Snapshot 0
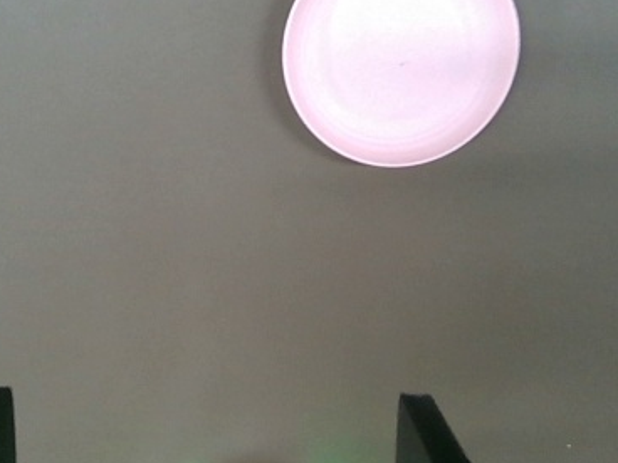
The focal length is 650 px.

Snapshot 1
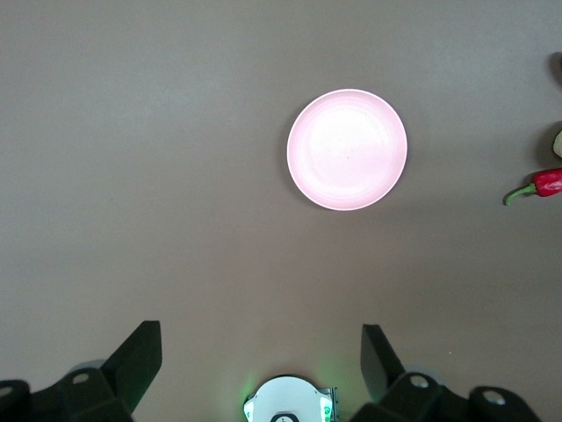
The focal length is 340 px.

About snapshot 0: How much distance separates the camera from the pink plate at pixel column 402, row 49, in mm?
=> 566
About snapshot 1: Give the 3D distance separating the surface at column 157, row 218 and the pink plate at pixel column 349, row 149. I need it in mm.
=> 366
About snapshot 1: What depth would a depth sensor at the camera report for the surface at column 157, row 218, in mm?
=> 626
